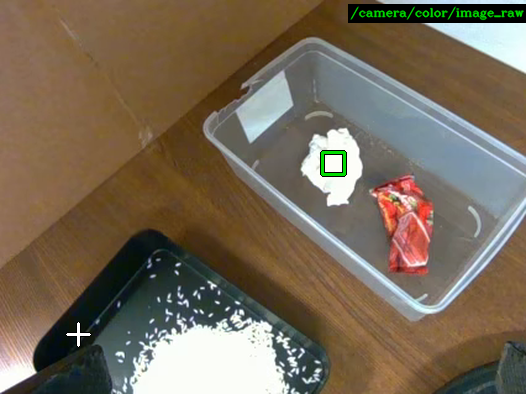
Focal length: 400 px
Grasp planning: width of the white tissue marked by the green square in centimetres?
7.0 centimetres
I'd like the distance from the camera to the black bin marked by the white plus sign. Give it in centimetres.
43.7 centimetres
